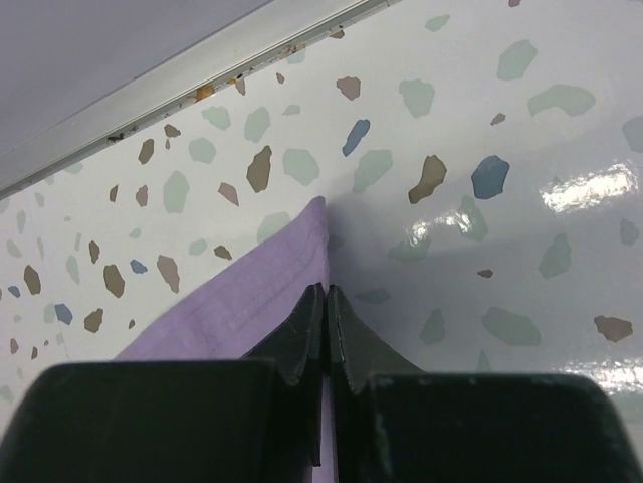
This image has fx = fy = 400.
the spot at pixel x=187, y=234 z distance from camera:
19.5cm
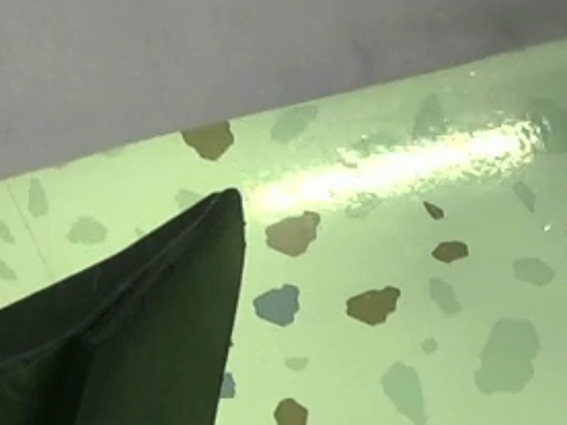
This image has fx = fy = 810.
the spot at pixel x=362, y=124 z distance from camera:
21.2cm
